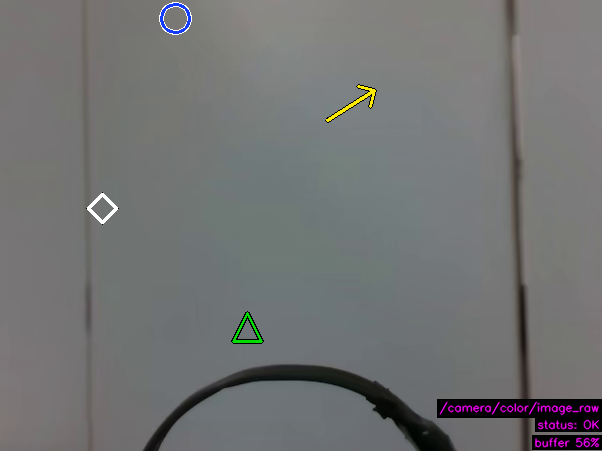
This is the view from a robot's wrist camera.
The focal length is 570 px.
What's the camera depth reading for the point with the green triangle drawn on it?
46.5 cm.
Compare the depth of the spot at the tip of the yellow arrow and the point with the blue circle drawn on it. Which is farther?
The point with the blue circle drawn on it.
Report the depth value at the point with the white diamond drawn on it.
53.7 cm.
